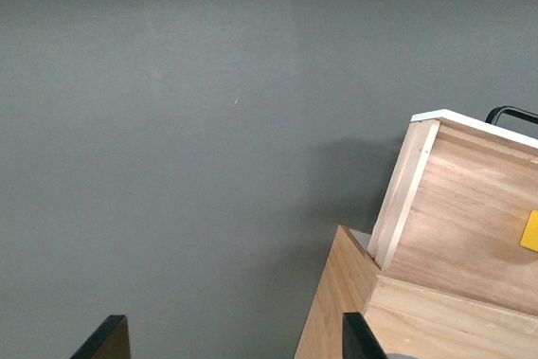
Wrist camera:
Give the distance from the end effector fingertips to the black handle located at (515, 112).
approximately 43.8 centimetres

